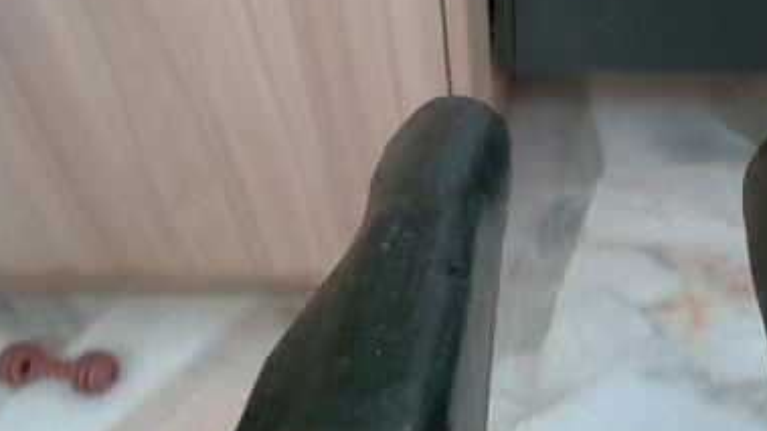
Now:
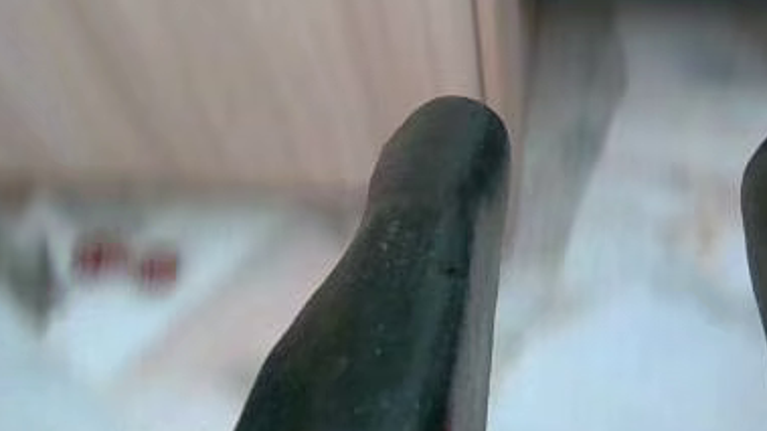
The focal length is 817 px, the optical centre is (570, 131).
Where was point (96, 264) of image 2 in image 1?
[24, 373]
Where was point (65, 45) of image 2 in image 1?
[5, 120]
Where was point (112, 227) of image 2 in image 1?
[45, 335]
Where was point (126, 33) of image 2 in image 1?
[72, 103]
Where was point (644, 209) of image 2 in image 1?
[629, 290]
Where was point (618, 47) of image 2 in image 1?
[592, 128]
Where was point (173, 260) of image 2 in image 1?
[114, 363]
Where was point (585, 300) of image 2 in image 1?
[572, 389]
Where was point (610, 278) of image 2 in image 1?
[597, 364]
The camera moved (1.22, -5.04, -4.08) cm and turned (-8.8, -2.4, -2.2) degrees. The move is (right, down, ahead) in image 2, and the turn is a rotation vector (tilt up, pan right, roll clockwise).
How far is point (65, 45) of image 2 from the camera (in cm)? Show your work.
Same point in image 1: (5, 120)
Lens distortion: small
Without the rotation = (5, 120) rotated by (8.8, 2.4, 2.2) degrees = (49, -26)
Disparity in y = -26 - 45 = -71 px
Pixels from centre = -26 - 131 = -157 px
Depth = (focal length * move down - pixels from centre * move ahead) / disparity = (817 * (-5.04) - (-157) * (-4.08)) / (-71) = (-4117.68 - 640.56) / (-71) = -4758.24 / (-71) = 67.0 cm
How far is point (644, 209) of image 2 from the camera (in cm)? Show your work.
Same point in image 1: (629, 290)
Lens distortion: small
Without the rotation = (629, 290) rotated by (8.8, 2.4, 2.2) degrees = (659, 166)
Disparity in y = 166 - 209 = -43 px
Pixels from centre = 166 - 131 = 35 px
Depth = (focal length * move down - pixels from centre * move ahead) / disparity = (817 * (-5.04) - 35 * (-4.08)) / (-43) = (-4117.68 - (-142.8)) / (-43) = -3974.88 / (-43) = 92.4 cm
